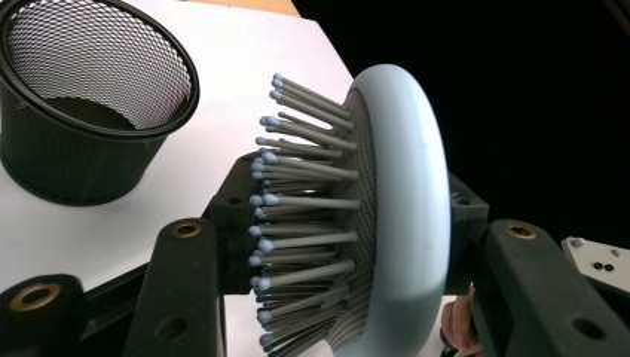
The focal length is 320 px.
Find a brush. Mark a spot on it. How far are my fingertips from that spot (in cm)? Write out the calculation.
Where the fingertips would meet: at (343, 184), depth ≈ 11.2 cm
Brush: at (351, 201), depth ≈ 8.0 cm
Forward = object depth - fingertip depth = 8.0 - 11.2 = -3.2 cm
Right of the fingertips ≈ -0.1 cm
Down from the fingertips ≈ 0.4 cm
Distance = sqrt(forward^2 + right^2 + down^2) = sqrt((-3.2)^2 + (-0.1)^2 + 0.4^2) = 3.2 cm
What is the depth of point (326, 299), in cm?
8.2
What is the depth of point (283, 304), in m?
0.083
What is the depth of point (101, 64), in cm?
20.8
